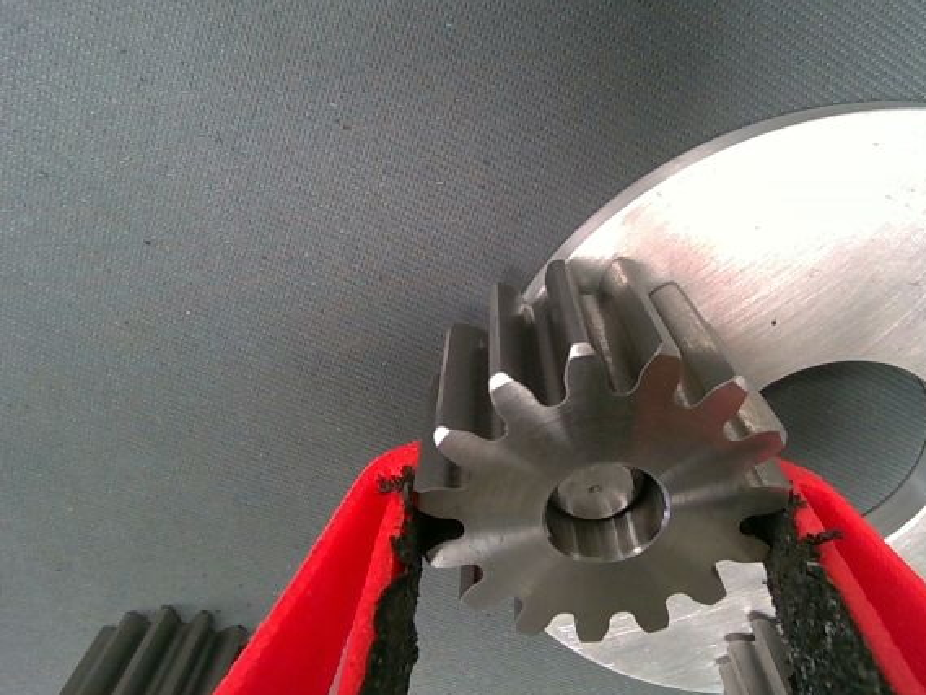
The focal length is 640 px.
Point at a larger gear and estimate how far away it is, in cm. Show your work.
Position in the image: (598, 450)
Edges: (443, 566), (723, 357)
Size in the image = √((723 - 443)² + (566 - 357)²) = 349 px
Actual size ≈ 4.4 cm
Distance from the camera = focal length · actual size / size in the image = 640 · 4.4 / 349 = 8.1 cm
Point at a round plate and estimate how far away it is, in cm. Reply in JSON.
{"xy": [837, 233], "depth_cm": 10.1}
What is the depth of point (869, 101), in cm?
10.1
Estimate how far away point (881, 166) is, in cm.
9.7
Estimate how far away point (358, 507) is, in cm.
7.7
